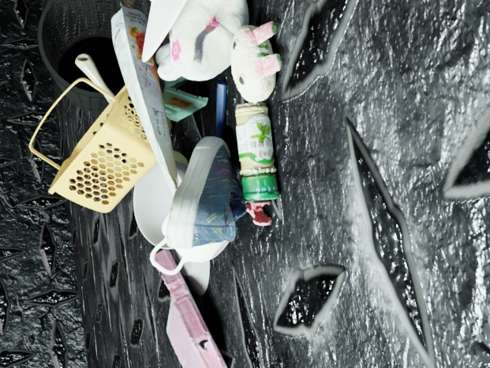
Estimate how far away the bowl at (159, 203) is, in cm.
109.9
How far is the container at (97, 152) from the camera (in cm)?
109.3
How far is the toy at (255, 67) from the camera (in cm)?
80.1
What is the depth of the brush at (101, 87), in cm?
118.6
